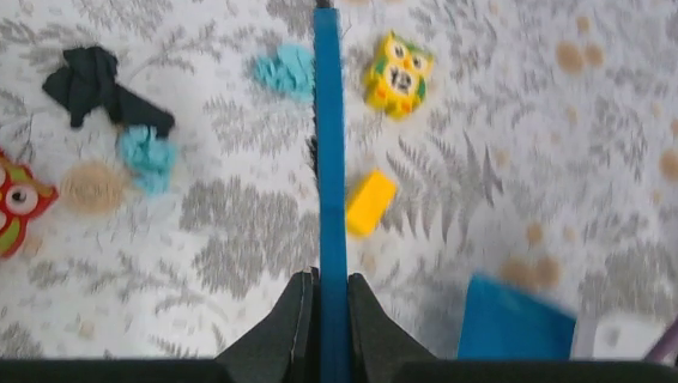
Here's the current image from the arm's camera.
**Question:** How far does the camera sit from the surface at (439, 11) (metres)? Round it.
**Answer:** Its depth is about 0.51 metres.

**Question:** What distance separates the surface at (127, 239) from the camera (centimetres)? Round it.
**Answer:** About 36 centimetres from the camera.

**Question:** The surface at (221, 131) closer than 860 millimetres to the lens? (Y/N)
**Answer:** Y

